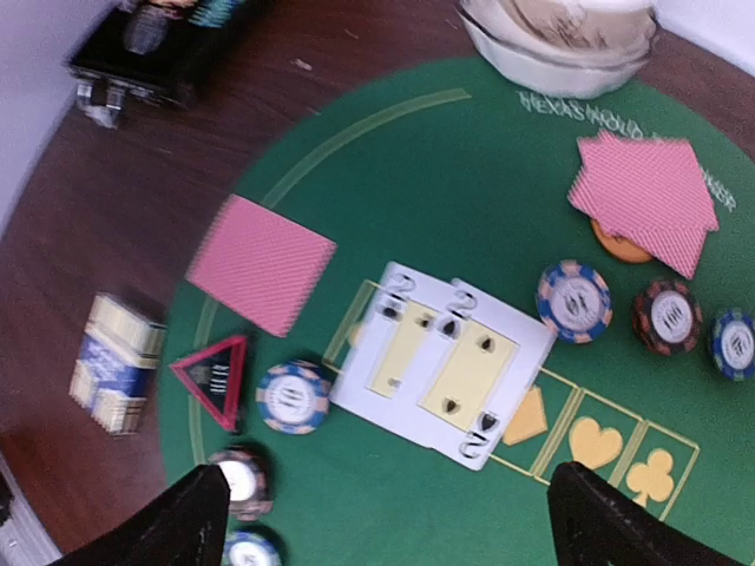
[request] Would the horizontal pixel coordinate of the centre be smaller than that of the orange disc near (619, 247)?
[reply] Yes.
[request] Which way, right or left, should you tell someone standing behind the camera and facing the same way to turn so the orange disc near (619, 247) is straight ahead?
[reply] Right.
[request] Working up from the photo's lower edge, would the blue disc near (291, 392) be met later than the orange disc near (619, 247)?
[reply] No.
